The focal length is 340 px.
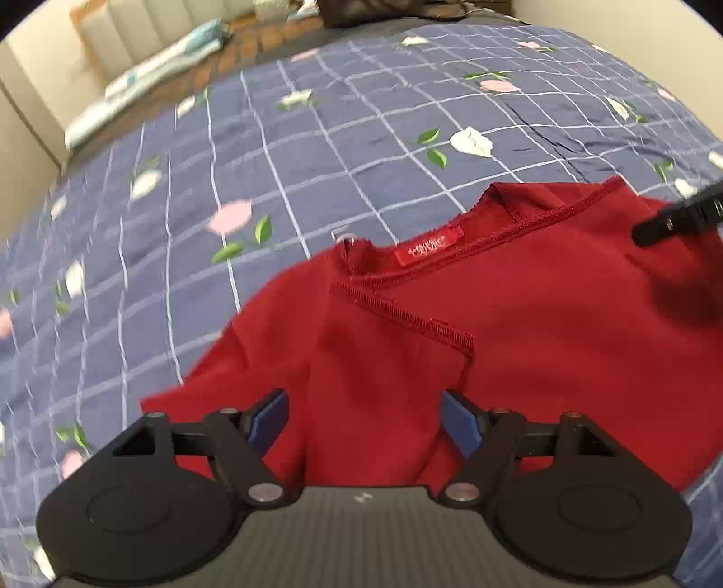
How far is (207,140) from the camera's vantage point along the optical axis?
0.374 meters

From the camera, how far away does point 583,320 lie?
0.571ft

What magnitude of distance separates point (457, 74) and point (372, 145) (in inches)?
7.72

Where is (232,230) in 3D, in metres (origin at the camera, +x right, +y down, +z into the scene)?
(-0.123, -0.076, 0.286)

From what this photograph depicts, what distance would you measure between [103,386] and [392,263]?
287 millimetres

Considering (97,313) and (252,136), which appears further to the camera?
(252,136)

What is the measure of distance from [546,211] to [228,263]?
269mm

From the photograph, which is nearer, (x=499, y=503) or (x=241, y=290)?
(x=499, y=503)

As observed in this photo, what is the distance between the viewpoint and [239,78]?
0.459 metres

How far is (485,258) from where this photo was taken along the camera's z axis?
20.8 cm

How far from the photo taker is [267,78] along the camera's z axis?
0.435m

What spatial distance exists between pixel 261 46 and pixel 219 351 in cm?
95.5

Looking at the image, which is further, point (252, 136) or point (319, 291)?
point (252, 136)

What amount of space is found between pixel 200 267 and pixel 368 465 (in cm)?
22.7

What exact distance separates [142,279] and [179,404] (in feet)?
0.575

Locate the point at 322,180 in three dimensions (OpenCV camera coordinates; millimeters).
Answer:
(-39, -123, 293)

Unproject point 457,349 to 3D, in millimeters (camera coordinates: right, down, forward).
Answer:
(49, 19, 171)

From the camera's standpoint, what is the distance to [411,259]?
231 mm

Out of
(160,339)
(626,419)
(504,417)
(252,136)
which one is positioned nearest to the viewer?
(504,417)

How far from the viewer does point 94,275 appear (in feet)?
1.016

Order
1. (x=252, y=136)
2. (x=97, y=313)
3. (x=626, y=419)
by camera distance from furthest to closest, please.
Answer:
(x=252, y=136) > (x=97, y=313) > (x=626, y=419)

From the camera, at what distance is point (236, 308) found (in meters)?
0.247

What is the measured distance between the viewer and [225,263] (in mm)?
271
